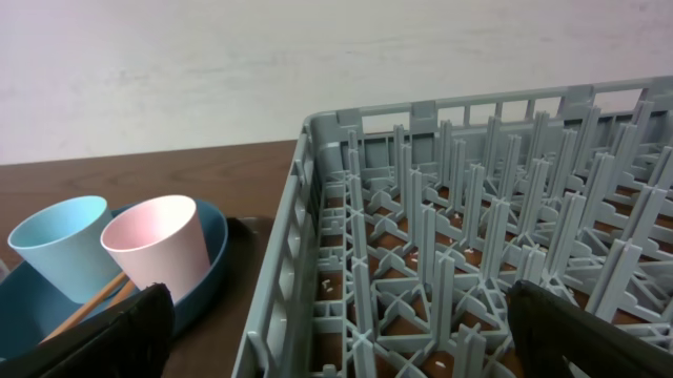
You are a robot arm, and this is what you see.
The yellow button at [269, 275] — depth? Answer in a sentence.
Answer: I don't see a yellow button.
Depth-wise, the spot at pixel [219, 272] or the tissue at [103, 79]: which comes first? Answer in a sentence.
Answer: There isn't a tissue in this view.
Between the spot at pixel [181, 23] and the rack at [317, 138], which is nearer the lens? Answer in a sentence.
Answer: It's the rack at [317, 138].
